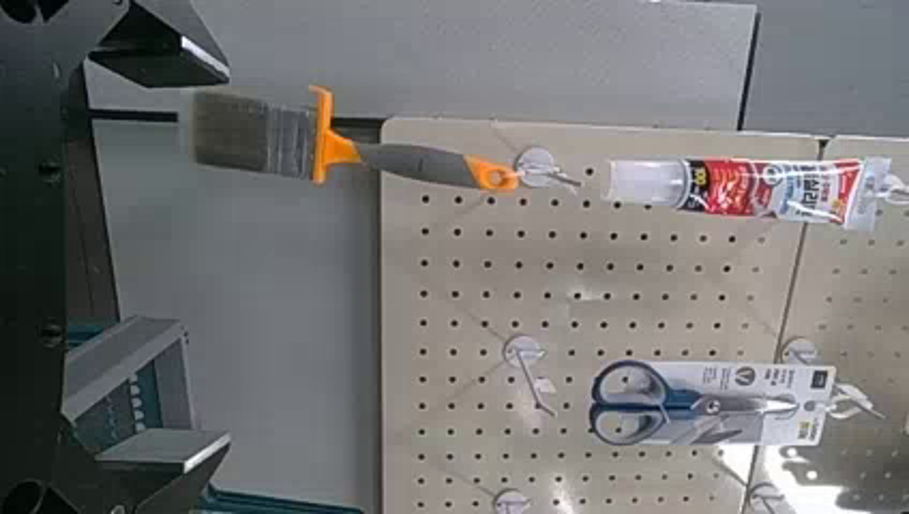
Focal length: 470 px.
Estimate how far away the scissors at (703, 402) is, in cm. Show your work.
Real size ≈ 17.3 cm
Opposite edges: (594, 402), (796, 402)
Size in the image = 796 − 594 = 202 px
Distance = focal length × real size ÷ size in the image = 470 × 17.3 ÷ 202 = 40.3 cm
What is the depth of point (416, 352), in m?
0.446
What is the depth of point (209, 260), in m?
0.442
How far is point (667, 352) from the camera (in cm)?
46.1
